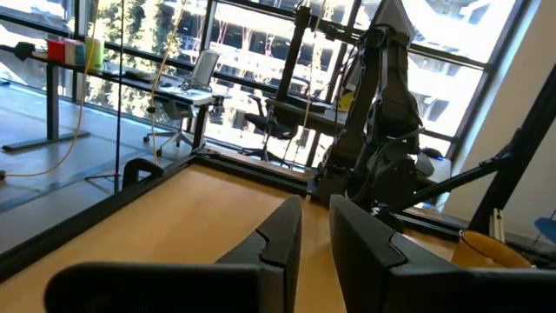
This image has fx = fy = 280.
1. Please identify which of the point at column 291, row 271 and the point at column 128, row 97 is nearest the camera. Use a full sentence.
Of the point at column 291, row 271 and the point at column 128, row 97, the camera is closer to the point at column 291, row 271.
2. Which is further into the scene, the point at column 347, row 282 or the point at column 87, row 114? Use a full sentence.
Depth comparison of the point at column 347, row 282 and the point at column 87, row 114: the farther is the point at column 87, row 114.
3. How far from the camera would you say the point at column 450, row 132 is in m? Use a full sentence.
The range from the camera to the point at column 450, row 132 is 3.22 m.
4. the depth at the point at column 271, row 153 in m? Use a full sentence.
The point at column 271, row 153 has a depth from the camera of 3.27 m.
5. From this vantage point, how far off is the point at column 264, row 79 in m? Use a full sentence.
The depth at the point at column 264, row 79 is 3.26 m.
